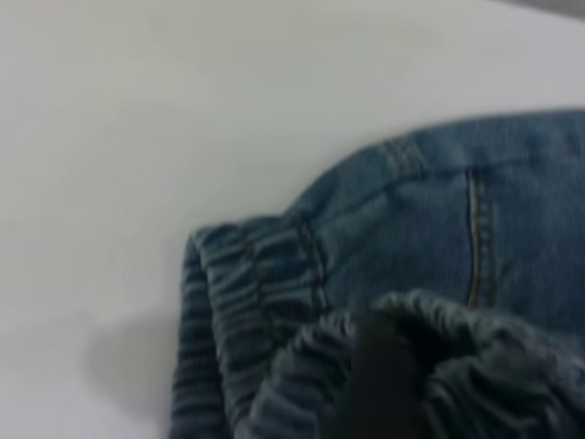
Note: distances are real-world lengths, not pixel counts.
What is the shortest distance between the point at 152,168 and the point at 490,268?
0.497 ft

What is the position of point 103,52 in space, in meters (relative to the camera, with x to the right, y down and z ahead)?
(-0.084, -0.075, 0.243)

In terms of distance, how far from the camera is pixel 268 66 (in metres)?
0.257

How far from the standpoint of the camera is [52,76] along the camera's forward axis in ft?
0.767

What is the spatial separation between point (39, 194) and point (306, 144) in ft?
0.358

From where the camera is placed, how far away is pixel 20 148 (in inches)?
8.66

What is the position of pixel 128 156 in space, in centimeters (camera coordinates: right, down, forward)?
(-6.9, -2.8, 22.8)

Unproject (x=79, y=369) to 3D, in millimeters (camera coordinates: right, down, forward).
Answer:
(-77, 50, 197)

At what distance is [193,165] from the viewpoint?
0.232 metres

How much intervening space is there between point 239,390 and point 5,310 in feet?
0.285

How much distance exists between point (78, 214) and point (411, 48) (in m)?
0.173

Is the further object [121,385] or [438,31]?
[438,31]

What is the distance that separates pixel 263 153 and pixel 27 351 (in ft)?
0.385

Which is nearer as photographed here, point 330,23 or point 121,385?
point 121,385

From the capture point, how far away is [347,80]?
0.860 feet

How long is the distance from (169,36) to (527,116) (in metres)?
0.174

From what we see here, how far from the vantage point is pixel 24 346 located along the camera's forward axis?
19.6 centimetres

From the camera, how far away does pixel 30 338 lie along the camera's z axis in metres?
0.197

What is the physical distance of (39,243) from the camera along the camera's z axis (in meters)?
0.208

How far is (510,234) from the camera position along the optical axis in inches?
10.06
